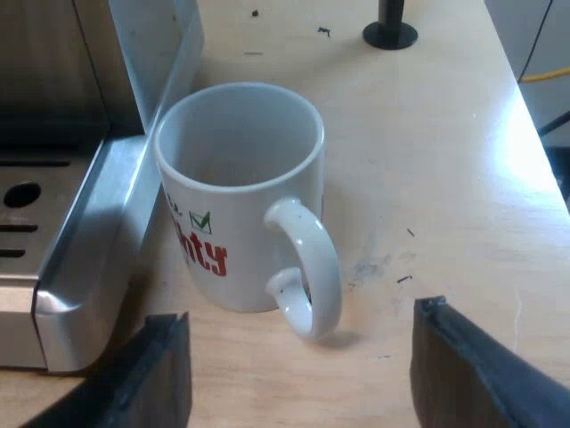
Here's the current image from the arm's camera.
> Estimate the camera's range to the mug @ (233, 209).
0.243 m.
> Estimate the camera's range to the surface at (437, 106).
0.431 m.
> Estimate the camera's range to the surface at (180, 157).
0.279 m.
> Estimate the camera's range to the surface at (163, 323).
0.117 m.
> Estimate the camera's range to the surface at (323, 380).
0.276 m.
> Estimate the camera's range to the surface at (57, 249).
0.264 m.
